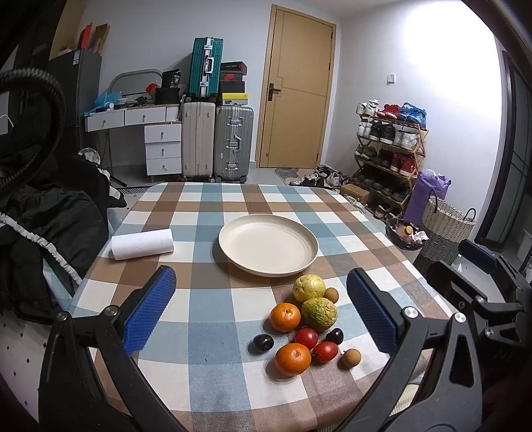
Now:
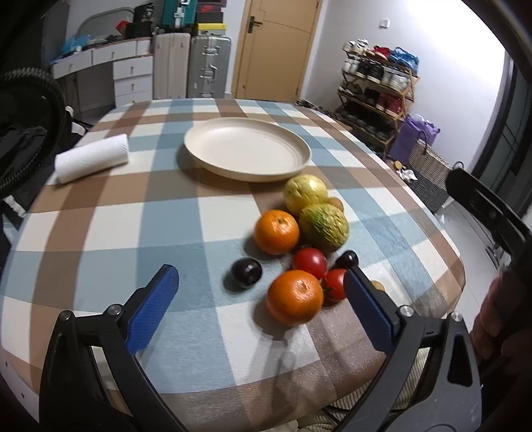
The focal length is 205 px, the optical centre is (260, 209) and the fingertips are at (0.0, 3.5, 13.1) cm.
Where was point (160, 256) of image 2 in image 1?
[205, 329]
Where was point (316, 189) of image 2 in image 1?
[315, 287]
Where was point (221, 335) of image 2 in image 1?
[245, 379]
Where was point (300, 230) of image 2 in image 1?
[301, 316]
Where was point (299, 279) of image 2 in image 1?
[295, 349]
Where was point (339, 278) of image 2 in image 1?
[326, 348]
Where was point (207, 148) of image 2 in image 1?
[237, 245]
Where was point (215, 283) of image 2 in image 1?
[242, 348]
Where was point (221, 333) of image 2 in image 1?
[244, 378]
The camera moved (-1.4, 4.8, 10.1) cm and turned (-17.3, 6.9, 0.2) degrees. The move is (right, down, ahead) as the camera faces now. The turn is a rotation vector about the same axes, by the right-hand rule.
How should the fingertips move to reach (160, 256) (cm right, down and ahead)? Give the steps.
Match in image 1: (205, 329)
Lens distortion: noticeable, but triangulation still works here
Corrected for the turn = (205, 329) rotated by (17.3, -6.9, -0.2) degrees = (186, 259)
Parallax in x = 186 − 160 = 26 px
Pixels from centre = 186 − 260 = -74 px
Depth = (focal length × move right − pixels from centre × move ahead) / parallax = (205 × (-1.4) − (-74) × 10.1) / 26 = (-287 − (-747.4)) / 26 = 460.4 / 26 = 17.7 cm
Right of the camera ≈ -9.7 cm
Down from the camera ≈ 4.5 cm
Offset = (right, down, depth) − fingertips = (-9.7, 4.5, 17.7) − (0.0, 3.5, 13.1) = (-9.7, 1.0, 4.6) cm
Between the fingers? no
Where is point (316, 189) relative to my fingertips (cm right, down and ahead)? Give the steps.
Match in image 1: (315, 287)
Lens distortion: too large to triangulate
Estimated depth ≈ 21.0 cm
Right of the camera ≈ 5.9 cm
Down from the camera ≈ -2.1 cm
Offset = (right, down, depth) − fingertips = (5.9, -2.1, 21.0) − (0.0, 3.5, 13.1) = (5.9, -5.6, 7.9) cm
Between the fingers? no
